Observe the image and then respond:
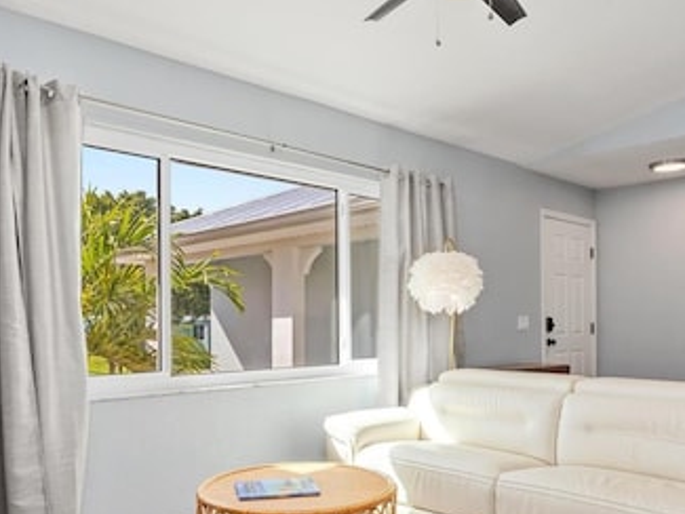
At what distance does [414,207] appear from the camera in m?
4.51

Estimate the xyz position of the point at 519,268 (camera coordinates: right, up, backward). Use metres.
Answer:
(1.45, -0.11, -5.47)

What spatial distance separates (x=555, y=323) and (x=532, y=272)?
0.59m

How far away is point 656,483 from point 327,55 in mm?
2561

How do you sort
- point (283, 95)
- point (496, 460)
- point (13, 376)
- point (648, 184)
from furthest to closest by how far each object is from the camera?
1. point (648, 184)
2. point (283, 95)
3. point (496, 460)
4. point (13, 376)

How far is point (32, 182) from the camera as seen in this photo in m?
2.77

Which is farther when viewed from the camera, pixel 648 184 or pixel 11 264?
pixel 648 184

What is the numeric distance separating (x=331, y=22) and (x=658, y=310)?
4281 millimetres

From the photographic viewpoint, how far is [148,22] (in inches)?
123

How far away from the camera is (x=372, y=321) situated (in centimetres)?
445

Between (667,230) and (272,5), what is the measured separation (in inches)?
174

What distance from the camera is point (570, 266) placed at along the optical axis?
611 centimetres

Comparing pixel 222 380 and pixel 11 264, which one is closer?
pixel 11 264

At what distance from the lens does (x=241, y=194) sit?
12.8ft

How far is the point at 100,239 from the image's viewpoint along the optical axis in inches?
128

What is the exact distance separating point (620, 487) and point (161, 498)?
211 cm

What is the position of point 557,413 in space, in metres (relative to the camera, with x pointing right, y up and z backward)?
(1.07, -0.78, -3.26)

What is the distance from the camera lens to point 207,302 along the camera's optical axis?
12.0 feet

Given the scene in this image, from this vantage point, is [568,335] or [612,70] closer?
[612,70]

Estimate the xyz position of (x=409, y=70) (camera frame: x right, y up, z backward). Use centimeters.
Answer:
(38, 103, -386)

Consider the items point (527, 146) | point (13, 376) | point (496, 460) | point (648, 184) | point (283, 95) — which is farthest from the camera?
point (648, 184)

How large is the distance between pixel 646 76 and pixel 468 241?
1584 millimetres

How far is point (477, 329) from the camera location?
5.04 meters
